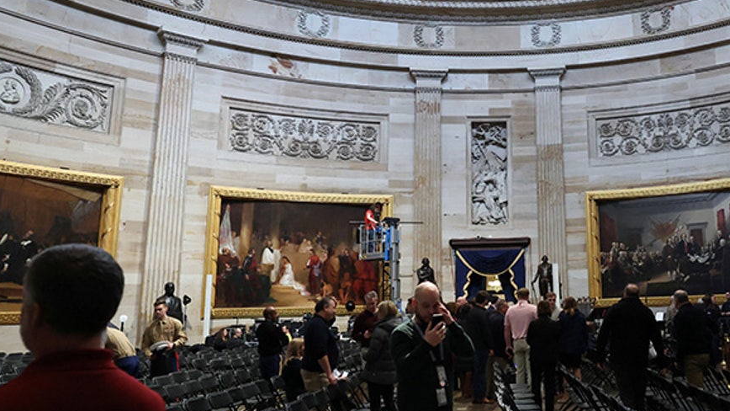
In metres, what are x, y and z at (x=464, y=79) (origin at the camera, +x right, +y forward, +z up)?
(3.12, 19.45, 3.76)

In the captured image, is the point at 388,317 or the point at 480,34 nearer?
the point at 388,317

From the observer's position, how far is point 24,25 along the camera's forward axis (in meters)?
17.2

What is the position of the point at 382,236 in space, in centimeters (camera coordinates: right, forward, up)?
(59, 1653, -78)

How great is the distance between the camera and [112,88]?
18031 millimetres

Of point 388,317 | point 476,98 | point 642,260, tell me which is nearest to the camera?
point 388,317

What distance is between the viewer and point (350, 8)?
20018 mm

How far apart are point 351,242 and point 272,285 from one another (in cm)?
233

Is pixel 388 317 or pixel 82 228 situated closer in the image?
pixel 388 317

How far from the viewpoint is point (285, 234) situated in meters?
18.3

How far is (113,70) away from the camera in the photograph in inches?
710

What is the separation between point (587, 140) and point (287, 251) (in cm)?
887

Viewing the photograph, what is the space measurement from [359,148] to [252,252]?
4100 mm

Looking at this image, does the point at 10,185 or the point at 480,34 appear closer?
the point at 10,185

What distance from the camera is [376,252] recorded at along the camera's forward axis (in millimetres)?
16368

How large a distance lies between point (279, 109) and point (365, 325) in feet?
38.8

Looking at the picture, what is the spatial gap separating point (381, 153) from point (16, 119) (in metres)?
8.22

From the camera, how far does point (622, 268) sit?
16364 millimetres

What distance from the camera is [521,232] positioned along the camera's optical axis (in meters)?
18.0

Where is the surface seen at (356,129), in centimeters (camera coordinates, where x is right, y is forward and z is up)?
(-2, 1938, 215)

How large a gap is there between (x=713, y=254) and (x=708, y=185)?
1.86 meters

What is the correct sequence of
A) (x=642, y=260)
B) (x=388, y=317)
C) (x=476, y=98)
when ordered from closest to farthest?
1. (x=388, y=317)
2. (x=642, y=260)
3. (x=476, y=98)

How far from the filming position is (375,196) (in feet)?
61.6
